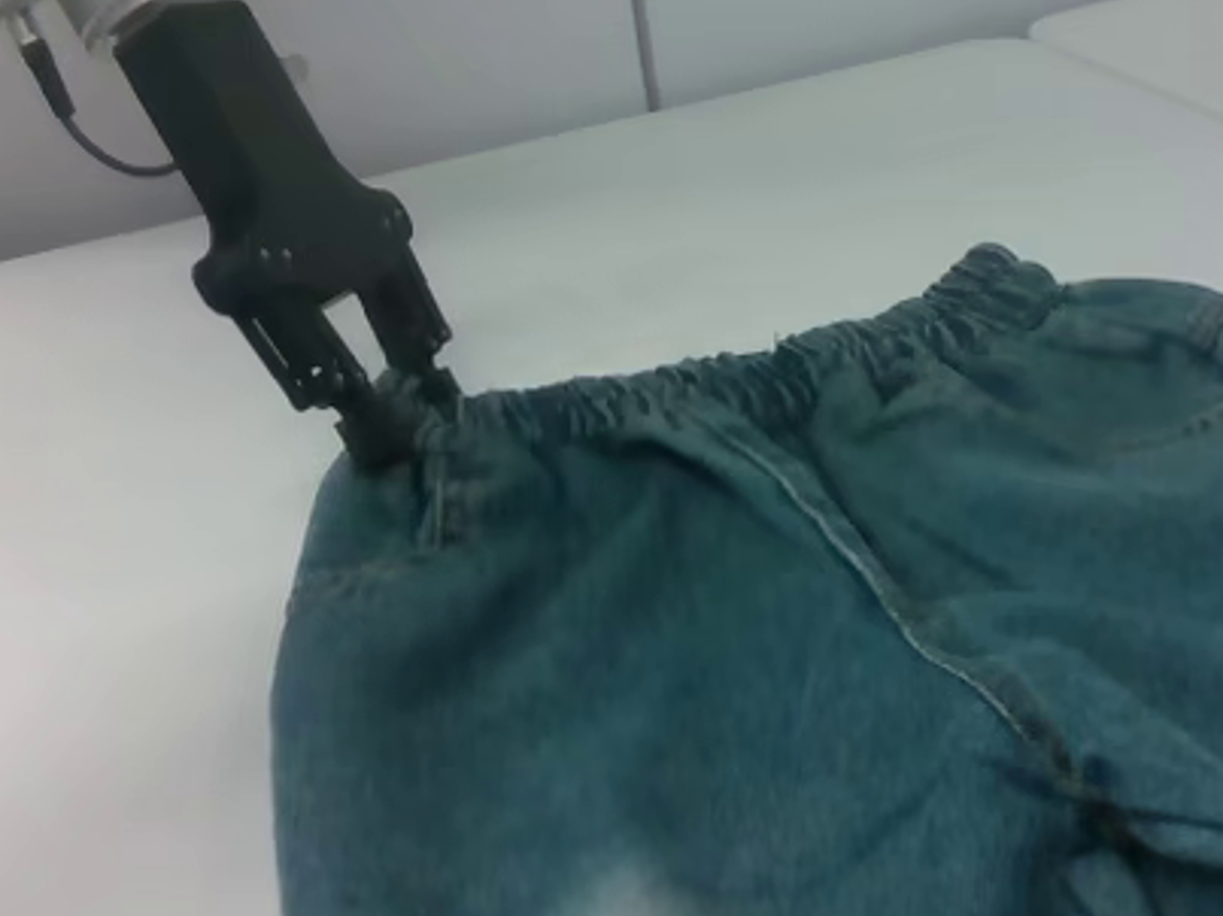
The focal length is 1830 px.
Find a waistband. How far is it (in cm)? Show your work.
Pixel: (990, 292)
Edge pixels: (529, 439), (1058, 283)
Span in the image = sqrt((1058 - 529)^2 + (439 - 283)^2) = 552 px
Real span ≈ 19.5 cm
Depth = focal length * real span / span in the image = 1830 * 19.5 / 552 = 64.6 cm
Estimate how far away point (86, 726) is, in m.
0.508
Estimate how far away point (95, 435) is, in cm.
68.0
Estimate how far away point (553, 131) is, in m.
0.940
